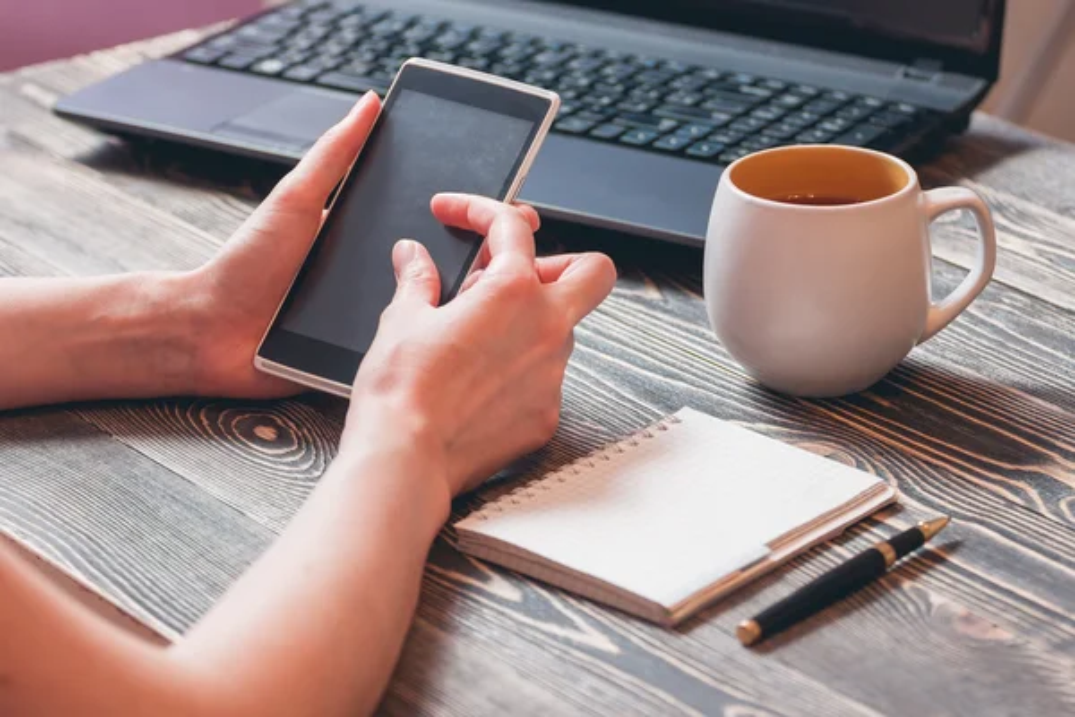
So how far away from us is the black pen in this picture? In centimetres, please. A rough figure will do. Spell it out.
seventy-five centimetres
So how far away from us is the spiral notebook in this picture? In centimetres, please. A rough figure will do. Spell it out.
seventy-nine centimetres
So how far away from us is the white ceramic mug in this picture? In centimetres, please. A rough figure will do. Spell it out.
eighty-four centimetres
